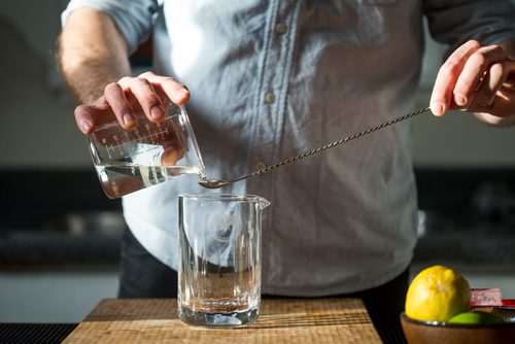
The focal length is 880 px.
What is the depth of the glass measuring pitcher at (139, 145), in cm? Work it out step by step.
Opposite edges: (95, 170), (196, 138)
Actual size ≈ 12.4 cm
Apparent size = √((196 − 95)² + (170 − 138)²) = 106 px
Depth = focal length × actual size ÷ apparent size = 880 × 12.4 ÷ 106 = 102.9 cm
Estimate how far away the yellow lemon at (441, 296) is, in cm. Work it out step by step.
Opposite edges: (406, 295), (470, 295)
Actual size ≈ 6.3 cm
Apparent size = 470 − 406 = 64 px
Depth = focal length × actual size ÷ apparent size = 880 × 6.3 ÷ 64 = 86.6 cm
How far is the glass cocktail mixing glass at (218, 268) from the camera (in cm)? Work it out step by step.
Opposite edges: (223, 194), (223, 326)
Actual size ≈ 14.9 cm
Apparent size = 326 − 194 = 132 px
Depth = focal length × actual size ÷ apparent size = 880 × 14.9 ÷ 132 = 99.3 cm
